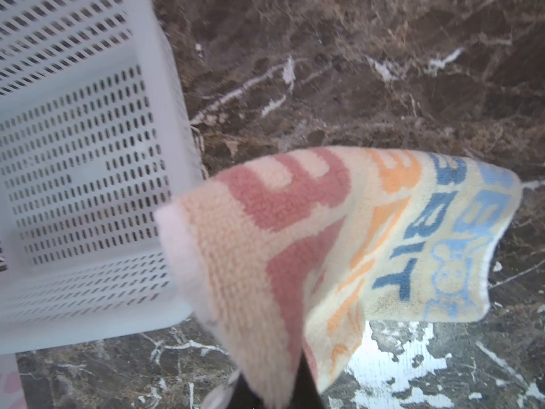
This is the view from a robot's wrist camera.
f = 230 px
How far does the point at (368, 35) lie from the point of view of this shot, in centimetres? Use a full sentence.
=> The point at (368, 35) sits 20.4 cm from the camera.
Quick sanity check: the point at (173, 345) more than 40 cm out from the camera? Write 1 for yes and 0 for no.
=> 0
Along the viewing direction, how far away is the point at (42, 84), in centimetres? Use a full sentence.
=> From the viewpoint of this photo, the point at (42, 84) is 25.0 cm away.
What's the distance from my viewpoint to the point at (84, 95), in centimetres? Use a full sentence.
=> In camera coordinates, the point at (84, 95) has a depth of 25.7 cm.
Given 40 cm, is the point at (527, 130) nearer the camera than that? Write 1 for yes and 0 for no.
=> 1
